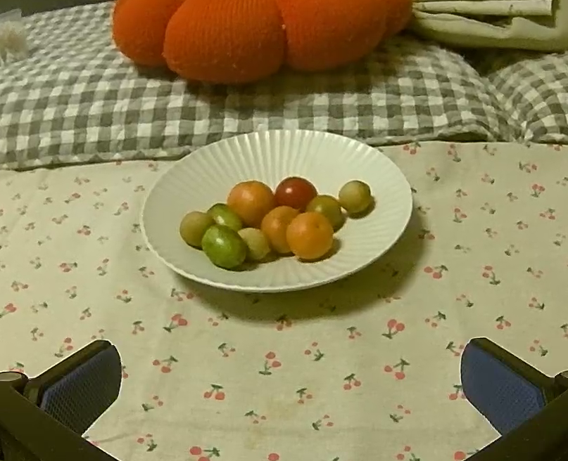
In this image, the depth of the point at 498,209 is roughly 44.0 centimetres.
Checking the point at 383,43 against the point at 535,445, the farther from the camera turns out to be the point at 383,43.
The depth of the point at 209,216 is 39.2 centimetres.
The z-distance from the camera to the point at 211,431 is 29.8 centimetres.
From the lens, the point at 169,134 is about 53.4 centimetres away.
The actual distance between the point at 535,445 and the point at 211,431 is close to 26.1 centimetres.
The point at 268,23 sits 49.4 centimetres from the camera.
